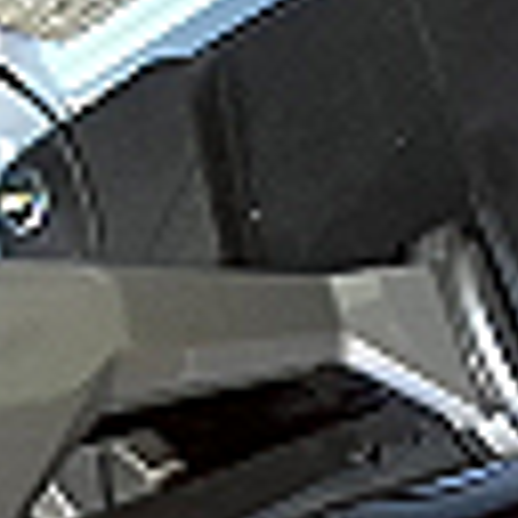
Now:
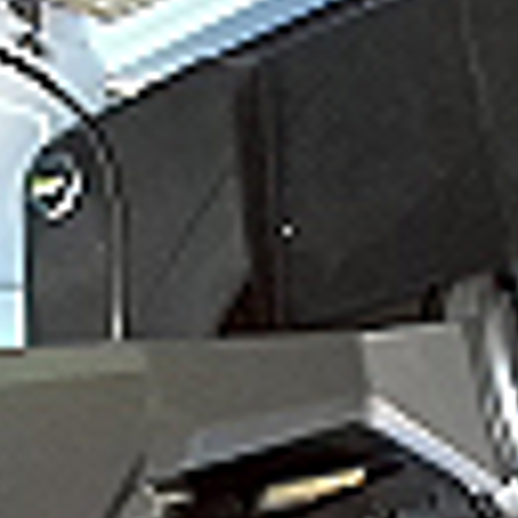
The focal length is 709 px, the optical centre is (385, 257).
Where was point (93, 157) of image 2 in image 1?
[61, 163]
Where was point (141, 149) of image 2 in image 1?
[105, 156]
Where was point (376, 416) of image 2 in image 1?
[349, 352]
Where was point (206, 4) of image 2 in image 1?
[159, 11]
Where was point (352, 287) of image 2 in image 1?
[326, 262]
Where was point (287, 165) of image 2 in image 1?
[250, 154]
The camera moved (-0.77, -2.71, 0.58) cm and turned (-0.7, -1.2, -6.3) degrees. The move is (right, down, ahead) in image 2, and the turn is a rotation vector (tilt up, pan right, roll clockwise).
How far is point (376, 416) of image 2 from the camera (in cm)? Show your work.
Match in image 1: (349, 352)
Lens distortion: small
Without the rotation = (349, 352) rotated by (0.7, 1.2, 6.3) degrees = (354, 339)
Disparity in y = 339 - 416 = -77 px
Pixels from centre = 339 - 257 = 82 px
Depth = (focal length * move down - pixels from centre * move ahead) / disparity = (709 * (-2.71) - 82 * 0.58) / (-77) = (-1921.39 - 47.56) / (-77) = -1968.95 / (-77) = 25.6 cm
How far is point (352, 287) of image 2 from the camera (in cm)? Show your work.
Match in image 1: (326, 262)
Lens distortion: small
Without the rotation = (326, 262) rotated by (0.7, 1.2, 6.3) degrees = (341, 248)
Disparity in y = 248 - 287 = -39 px
Pixels from centre = 248 - 257 = -9 px
Depth = (focal length * move down - pixels from centre * move ahead) / disparity = (709 * (-2.71) - (-9) * 0.58) / (-39) = (-1921.39 - (-5.22)) / (-39) = -1916.17 / (-39) = 49.1 cm
